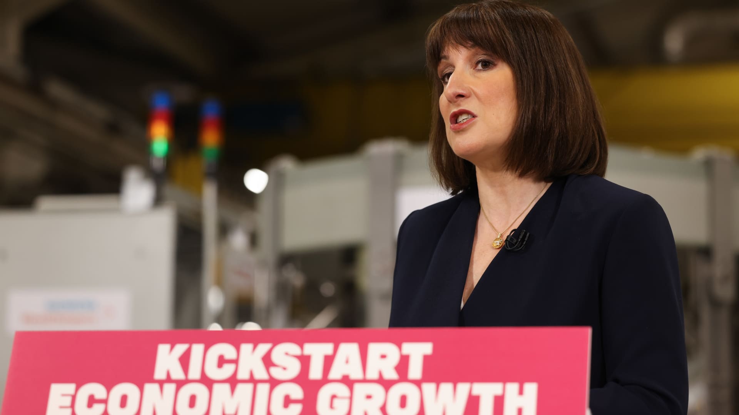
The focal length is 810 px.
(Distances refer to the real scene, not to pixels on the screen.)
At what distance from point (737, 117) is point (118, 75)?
577cm

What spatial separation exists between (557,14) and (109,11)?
12.6 ft

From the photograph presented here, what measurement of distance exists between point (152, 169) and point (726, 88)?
6235mm

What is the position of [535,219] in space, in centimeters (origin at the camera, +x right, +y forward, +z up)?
(17, 84, -1)

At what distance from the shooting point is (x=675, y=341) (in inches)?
28.9

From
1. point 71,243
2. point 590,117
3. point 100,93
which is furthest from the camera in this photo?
point 100,93

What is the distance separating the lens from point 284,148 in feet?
28.8

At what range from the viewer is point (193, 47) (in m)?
7.85

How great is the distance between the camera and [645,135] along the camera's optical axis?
25.6ft

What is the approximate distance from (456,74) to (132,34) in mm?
6900

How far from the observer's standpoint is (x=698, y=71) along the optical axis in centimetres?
761

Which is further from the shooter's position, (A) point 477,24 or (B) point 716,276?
(B) point 716,276

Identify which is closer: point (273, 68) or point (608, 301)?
point (608, 301)

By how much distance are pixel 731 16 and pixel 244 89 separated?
4.78 meters

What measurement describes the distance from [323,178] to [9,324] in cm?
125

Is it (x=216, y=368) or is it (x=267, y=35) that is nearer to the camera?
(x=216, y=368)

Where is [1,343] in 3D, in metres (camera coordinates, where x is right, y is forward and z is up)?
(-1.21, 2.65, -0.45)

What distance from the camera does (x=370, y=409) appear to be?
66cm

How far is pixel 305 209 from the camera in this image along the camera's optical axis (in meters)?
3.26

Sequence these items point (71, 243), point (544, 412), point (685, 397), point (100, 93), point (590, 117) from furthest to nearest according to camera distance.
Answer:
point (100, 93), point (71, 243), point (590, 117), point (685, 397), point (544, 412)

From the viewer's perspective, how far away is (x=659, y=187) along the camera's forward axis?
9.63 feet

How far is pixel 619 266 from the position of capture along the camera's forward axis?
763 millimetres

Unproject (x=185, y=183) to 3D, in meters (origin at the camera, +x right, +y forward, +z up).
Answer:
(-1.82, 7.99, 0.23)
